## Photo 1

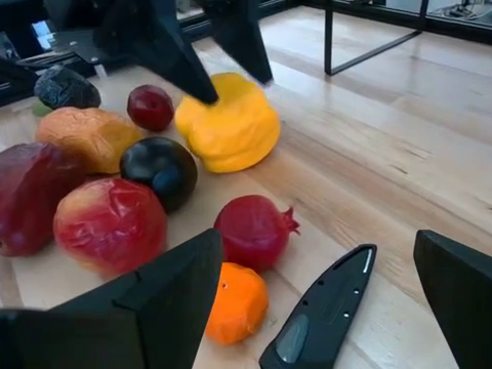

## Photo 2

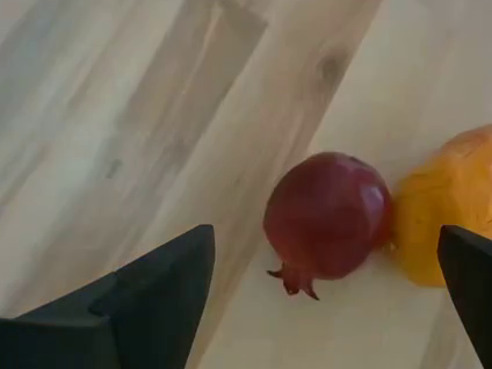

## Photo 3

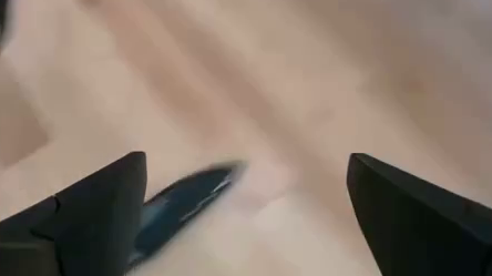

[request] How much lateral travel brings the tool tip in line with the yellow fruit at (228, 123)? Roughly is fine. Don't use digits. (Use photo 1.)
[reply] Left fifty-six millimetres
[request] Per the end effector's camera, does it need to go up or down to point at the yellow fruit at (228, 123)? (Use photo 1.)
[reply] Up
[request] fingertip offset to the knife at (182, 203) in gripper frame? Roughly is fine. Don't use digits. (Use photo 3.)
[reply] Left thirty-four millimetres, then down one hundred three millimetres, then forward one hundred twenty-seven millimetres
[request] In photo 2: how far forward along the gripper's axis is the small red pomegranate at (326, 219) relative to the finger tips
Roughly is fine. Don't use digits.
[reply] Eighteen millimetres
